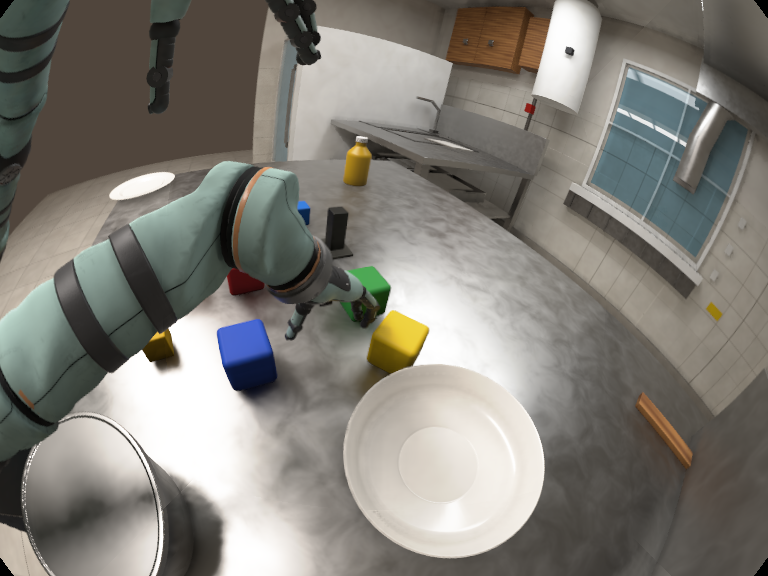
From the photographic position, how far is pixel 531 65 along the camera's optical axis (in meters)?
2.21

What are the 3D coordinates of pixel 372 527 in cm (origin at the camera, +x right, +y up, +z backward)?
(-1.2, -25.7, -22.7)

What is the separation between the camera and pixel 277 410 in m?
0.32

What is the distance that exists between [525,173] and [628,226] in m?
1.21

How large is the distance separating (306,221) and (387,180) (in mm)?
554

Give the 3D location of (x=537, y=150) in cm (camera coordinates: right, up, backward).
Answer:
(156.1, 139.9, -234.8)

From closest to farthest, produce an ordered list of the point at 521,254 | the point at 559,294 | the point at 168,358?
the point at 168,358 → the point at 559,294 → the point at 521,254

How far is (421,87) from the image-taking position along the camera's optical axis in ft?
9.57

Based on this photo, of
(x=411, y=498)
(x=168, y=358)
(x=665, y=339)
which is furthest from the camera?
(x=665, y=339)

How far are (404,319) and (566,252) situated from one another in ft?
10.73

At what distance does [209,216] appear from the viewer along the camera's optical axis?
0.14m

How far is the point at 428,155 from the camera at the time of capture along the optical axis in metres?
1.79

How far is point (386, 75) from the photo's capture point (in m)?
2.62

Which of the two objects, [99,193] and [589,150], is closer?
[589,150]

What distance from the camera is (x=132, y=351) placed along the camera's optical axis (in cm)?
11.0

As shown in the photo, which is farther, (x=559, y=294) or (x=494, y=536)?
(x=559, y=294)

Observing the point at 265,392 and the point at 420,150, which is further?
the point at 420,150

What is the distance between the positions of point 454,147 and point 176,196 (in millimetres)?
2239

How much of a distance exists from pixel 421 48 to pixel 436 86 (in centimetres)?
135.6

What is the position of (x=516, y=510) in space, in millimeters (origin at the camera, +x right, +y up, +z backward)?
(147, -248, -221)

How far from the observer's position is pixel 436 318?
51.2 centimetres

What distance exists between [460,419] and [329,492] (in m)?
0.19

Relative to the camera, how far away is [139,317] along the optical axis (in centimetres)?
10.6
